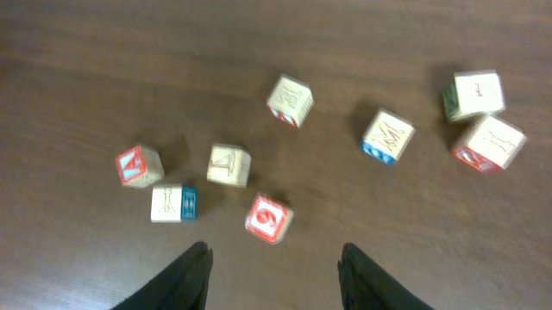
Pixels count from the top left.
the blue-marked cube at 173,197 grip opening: 4.1cm
